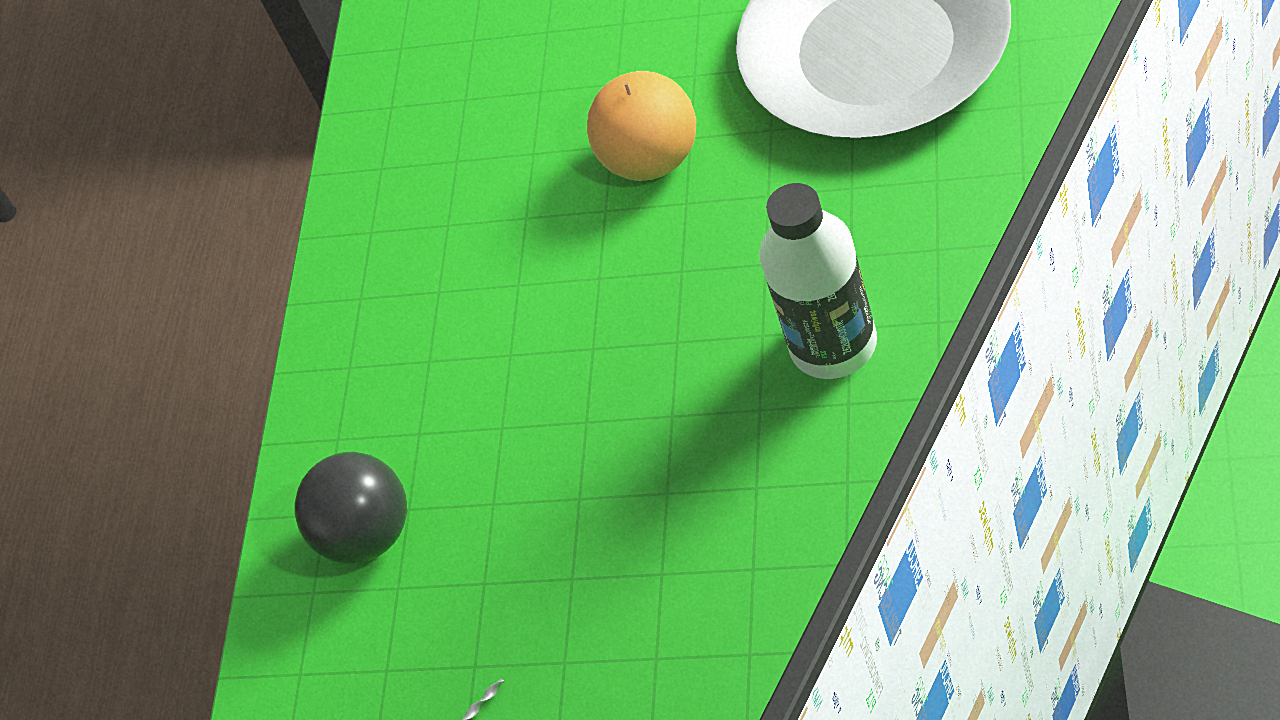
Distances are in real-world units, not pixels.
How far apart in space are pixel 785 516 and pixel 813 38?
36.2cm

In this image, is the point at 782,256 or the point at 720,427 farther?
the point at 720,427

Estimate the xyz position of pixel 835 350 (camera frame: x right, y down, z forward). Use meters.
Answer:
(0.115, -0.006, 1.313)

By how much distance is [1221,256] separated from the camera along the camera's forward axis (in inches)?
39.46

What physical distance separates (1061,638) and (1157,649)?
0.880 feet

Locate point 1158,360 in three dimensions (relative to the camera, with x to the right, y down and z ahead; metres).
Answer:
(0.221, 0.000, 0.951)

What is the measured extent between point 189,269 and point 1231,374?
175.6cm

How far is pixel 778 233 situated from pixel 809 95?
23.5 centimetres

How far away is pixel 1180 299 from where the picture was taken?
955mm

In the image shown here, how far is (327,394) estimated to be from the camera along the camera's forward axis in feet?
4.659

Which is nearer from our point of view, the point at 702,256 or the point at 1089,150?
the point at 1089,150

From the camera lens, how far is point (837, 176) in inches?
55.94

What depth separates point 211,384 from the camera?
253.7 centimetres

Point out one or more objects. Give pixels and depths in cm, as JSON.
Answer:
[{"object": "bottle", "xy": [816, 285], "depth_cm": 125.9}]

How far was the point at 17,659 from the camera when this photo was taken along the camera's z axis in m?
2.390

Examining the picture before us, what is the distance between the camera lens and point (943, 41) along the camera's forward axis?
1457mm

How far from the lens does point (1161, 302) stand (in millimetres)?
927

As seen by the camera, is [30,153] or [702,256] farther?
[30,153]
